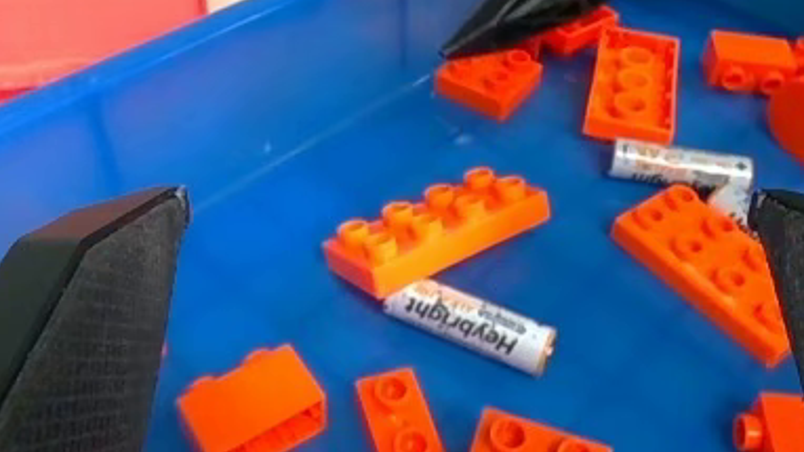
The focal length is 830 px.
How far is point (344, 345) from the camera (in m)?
0.227
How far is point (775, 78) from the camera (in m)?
0.315
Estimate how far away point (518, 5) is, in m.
0.226
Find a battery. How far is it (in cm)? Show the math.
Location: (464, 318)
Opposite edges: (399, 292), (550, 355)
Size in pixels = sqrt((550 - 399)^2 + (355 - 292)^2) = 164 px
Actual size: about 4.4 cm
Depth = focal length * actual size / size in pixels = 830 * 4.4 / 164 = 22.3 cm
